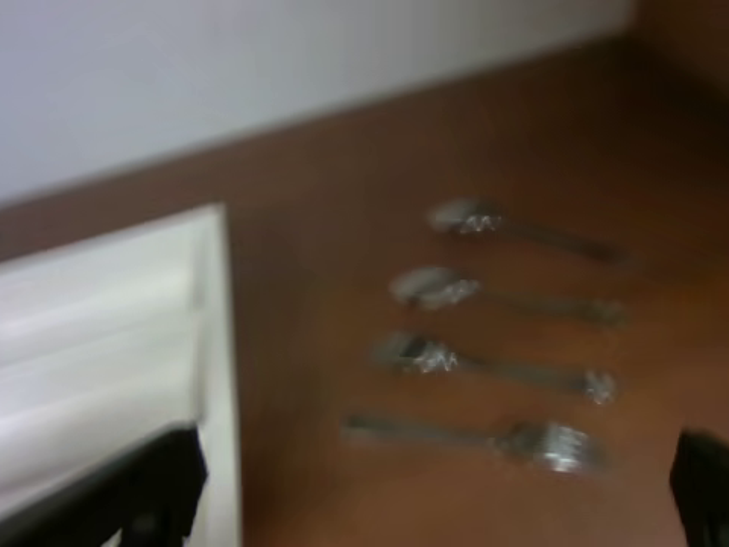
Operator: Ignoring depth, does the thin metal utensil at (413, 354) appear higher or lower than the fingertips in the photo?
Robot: The thin metal utensil at (413, 354) is higher in the photo.
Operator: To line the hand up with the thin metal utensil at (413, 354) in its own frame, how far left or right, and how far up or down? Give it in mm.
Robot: The gripper should go 15 mm left and 147 mm down.
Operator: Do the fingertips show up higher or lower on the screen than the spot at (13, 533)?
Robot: The fingertips are higher in the image.
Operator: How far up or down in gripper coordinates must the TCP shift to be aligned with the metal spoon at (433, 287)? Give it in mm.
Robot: The up/down move of the end effector in its own frame that lines it up with the metal spoon at (433, 287) is 119 mm down.
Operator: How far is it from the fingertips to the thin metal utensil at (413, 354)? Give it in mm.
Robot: About 291 mm straight-line.
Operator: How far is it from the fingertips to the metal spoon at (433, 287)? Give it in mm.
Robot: About 333 mm straight-line.
